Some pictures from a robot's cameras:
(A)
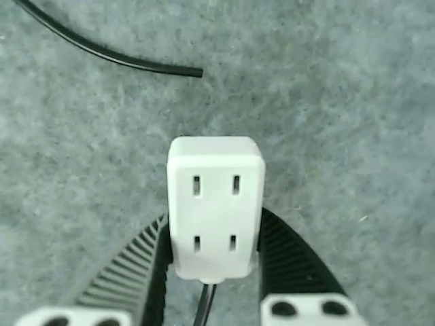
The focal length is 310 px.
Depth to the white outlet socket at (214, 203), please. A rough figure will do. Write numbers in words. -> Ten centimetres
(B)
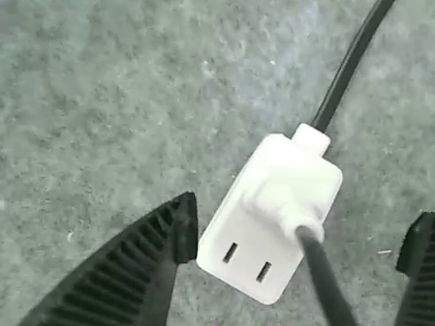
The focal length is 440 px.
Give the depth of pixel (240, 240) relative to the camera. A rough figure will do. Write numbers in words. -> Fourteen centimetres
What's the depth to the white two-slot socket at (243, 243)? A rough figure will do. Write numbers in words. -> Fourteen centimetres
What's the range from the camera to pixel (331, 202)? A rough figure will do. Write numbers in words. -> Fourteen centimetres
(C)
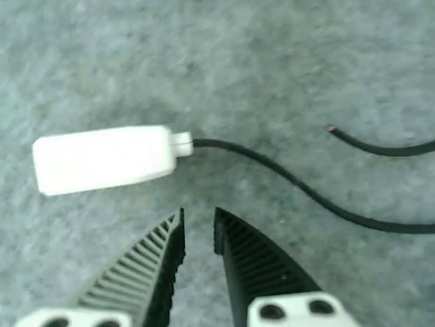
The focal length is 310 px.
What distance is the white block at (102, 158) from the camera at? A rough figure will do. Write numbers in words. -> Eleven centimetres
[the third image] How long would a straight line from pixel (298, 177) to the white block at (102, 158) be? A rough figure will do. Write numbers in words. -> Nine centimetres
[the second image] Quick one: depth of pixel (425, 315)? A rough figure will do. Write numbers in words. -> Nine centimetres
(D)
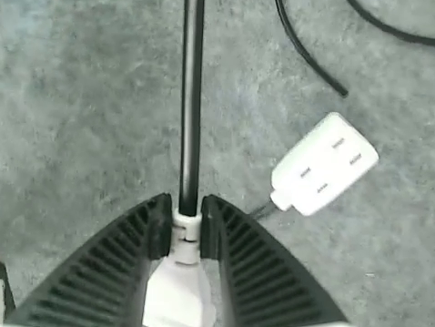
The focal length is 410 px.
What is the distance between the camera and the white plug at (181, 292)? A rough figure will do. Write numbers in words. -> Thirteen centimetres
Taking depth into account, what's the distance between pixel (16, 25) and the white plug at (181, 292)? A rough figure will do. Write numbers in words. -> Seventeen centimetres
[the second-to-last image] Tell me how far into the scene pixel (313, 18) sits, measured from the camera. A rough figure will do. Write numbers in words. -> Fourteen centimetres
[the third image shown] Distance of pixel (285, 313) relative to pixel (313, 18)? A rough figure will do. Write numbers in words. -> Thirteen centimetres
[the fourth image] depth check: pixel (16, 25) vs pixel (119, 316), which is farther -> Pixel (16, 25)
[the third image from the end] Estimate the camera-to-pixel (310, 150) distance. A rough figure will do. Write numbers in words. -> Fourteen centimetres
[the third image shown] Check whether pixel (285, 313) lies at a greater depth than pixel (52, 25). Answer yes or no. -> No
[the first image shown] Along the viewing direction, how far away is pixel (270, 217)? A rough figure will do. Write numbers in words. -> Twelve centimetres
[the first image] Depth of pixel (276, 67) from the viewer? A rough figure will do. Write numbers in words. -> Thirteen centimetres
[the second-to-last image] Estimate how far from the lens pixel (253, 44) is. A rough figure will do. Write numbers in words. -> Fourteen centimetres
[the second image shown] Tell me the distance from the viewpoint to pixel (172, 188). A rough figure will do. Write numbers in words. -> Sixteen centimetres
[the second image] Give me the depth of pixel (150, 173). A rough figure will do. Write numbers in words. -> Sixteen centimetres
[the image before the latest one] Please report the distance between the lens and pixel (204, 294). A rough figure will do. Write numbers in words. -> Fourteen centimetres
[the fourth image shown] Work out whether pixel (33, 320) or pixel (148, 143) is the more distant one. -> Pixel (148, 143)
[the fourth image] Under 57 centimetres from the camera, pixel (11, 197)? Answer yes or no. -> Yes
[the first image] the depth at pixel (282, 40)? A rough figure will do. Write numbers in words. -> Thirteen centimetres
